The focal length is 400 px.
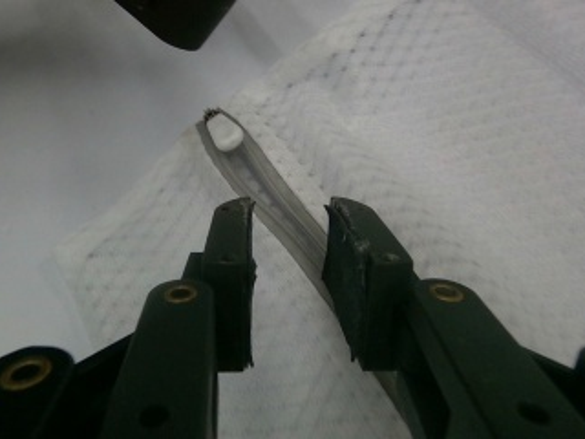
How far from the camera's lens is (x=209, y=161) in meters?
0.15

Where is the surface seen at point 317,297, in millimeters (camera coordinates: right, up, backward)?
(8, -26, -132)

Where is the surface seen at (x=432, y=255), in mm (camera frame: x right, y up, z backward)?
(38, -10, -112)

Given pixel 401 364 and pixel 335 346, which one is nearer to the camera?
pixel 401 364

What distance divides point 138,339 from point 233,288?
0.067 feet

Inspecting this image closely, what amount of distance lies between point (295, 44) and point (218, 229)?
118 millimetres

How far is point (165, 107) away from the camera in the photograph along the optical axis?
0.570ft

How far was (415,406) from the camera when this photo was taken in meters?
0.07

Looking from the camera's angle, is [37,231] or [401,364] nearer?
[401,364]

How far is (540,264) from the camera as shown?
0.12m

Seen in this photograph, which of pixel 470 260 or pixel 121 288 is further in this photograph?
pixel 121 288

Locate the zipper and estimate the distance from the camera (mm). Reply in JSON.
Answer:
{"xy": [265, 196], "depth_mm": 146}

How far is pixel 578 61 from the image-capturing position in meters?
0.14

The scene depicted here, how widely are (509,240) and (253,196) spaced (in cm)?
8.6

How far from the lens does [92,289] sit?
149 millimetres

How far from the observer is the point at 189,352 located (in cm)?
5.8

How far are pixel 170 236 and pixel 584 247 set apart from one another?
5.34 inches

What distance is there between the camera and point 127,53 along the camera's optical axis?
0.624 ft
